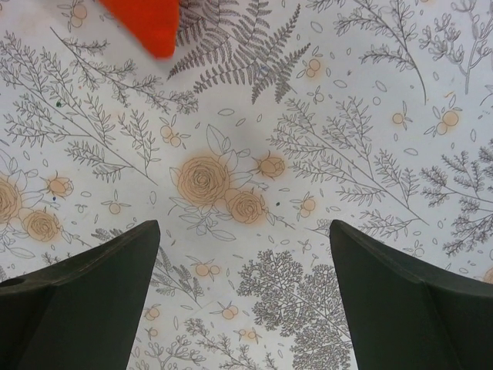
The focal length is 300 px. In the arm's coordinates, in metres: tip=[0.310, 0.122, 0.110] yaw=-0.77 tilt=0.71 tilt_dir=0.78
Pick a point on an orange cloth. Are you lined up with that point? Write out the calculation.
Orange cloth: pixel (151, 19)
Going straight down, the gripper lands at: (244, 192)
Gap right in the picture ≈ -0.063 m
Gap up in the picture ≈ 0.124 m
Picture right, in the arm's axes = (cos(yaw), sin(yaw)) = (cos(-0.77), sin(-0.77)) = (0.718, -0.696)
Picture up, in the arm's axes = (-sin(yaw), cos(yaw)) = (0.696, 0.718)
Move = gap right · picture right + gap up · picture up = -0.063 · (0.718, -0.696) + 0.124 · (0.696, 0.718) = (0.041, 0.133) m
New position = tip + move = (0.310, 0.122) + (0.041, 0.133) = (0.351, 0.255) m
Length of the move = √(0.041² + 0.133²) = 0.139 m
Lined up (within 0.02 m)? 0.139 ≥ 0.02, so no
